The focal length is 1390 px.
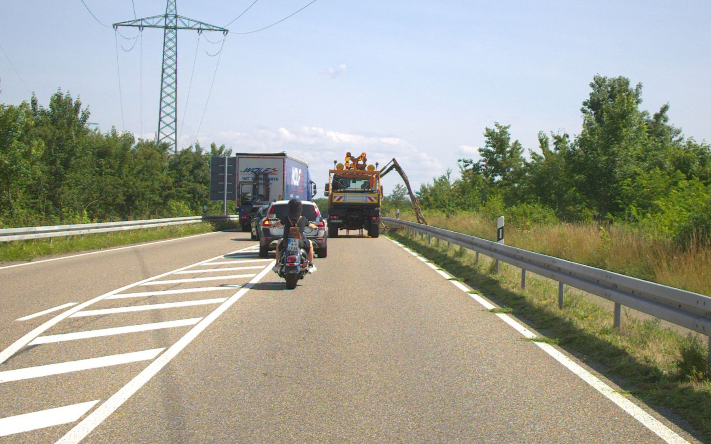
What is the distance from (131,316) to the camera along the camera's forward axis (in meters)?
17.9

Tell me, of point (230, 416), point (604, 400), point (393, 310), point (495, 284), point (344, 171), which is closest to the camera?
point (230, 416)

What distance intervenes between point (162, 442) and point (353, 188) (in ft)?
170

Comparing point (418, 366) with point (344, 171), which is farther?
point (344, 171)

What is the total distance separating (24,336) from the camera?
15124 mm

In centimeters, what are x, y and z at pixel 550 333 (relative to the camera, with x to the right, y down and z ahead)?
(225, 128, 1605)

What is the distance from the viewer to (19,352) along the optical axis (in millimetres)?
13633

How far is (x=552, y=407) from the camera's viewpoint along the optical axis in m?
10.3

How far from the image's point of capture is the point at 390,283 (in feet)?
84.3

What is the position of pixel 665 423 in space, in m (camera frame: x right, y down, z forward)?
(2.14, 1.38, 9.57)

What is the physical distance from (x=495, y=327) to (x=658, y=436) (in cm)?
778

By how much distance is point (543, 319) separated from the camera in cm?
1771

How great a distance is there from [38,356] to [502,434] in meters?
5.95

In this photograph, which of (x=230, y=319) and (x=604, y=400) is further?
(x=230, y=319)

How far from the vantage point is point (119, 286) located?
24.2m

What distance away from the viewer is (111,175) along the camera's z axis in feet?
244

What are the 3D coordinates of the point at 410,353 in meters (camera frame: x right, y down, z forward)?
(0.54, 1.30, 13.76)

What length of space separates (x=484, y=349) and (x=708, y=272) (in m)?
10.8

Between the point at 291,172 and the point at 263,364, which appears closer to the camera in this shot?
the point at 263,364

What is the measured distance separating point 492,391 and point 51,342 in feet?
18.1

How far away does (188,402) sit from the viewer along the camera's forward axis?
10.5m

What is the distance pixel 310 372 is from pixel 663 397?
10.6 feet

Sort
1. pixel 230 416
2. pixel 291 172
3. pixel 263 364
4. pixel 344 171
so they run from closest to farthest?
pixel 230 416
pixel 263 364
pixel 344 171
pixel 291 172
